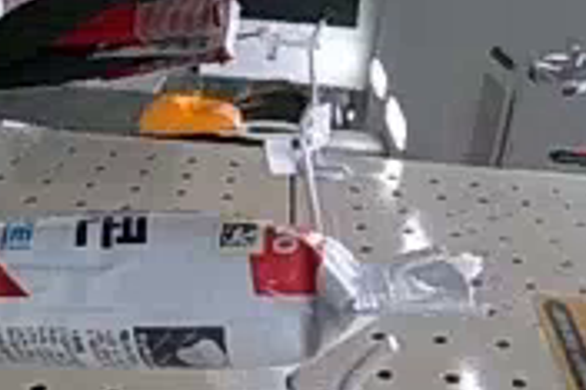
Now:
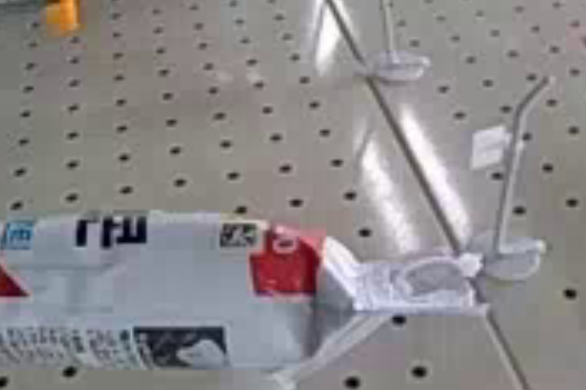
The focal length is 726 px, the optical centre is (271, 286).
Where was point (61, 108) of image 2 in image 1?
out of view
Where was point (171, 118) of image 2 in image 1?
hidden
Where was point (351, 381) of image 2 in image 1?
out of view
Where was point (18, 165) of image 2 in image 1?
out of view
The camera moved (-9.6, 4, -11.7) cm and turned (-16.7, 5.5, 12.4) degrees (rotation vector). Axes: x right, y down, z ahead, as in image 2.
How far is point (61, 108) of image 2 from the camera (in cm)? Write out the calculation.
Match in image 1: out of view, so can't triangulate
Estimated depth ≈ 44.6 cm
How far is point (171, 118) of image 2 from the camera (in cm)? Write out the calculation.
Match in image 1: hidden, so can't triangulate
Estimated depth ≈ 43.5 cm
